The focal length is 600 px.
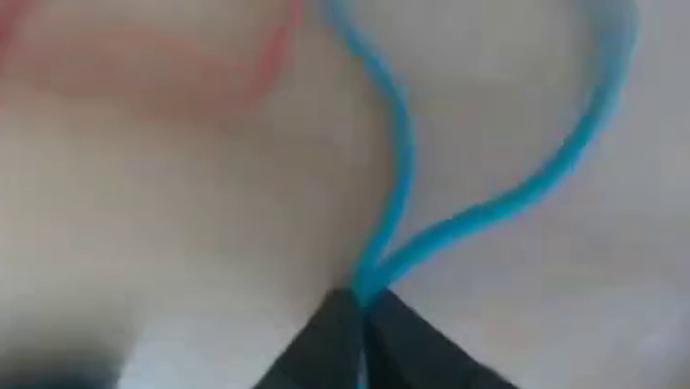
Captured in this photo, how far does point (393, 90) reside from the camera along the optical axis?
0.094 meters

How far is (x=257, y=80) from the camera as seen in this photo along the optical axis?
90 millimetres

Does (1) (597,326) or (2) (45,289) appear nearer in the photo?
(2) (45,289)

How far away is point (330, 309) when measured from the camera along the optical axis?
0.290 feet

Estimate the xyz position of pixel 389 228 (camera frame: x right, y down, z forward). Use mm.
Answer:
(7, 6, 103)

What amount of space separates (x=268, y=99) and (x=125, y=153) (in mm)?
23

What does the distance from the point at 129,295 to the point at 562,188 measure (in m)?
0.075

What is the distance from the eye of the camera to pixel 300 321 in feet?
0.351

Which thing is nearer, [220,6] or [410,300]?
[220,6]

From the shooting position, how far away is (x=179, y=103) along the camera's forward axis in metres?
0.089

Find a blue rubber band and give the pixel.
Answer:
(490, 157)

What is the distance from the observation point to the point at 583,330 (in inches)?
4.62

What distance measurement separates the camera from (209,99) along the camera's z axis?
0.090 meters

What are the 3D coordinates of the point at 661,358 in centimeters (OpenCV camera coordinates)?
(6.2, 3.2, 12.3)

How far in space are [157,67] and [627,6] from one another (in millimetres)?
71

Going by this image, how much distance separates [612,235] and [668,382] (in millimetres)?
39

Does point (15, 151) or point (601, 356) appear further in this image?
point (601, 356)

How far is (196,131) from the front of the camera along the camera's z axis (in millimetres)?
91
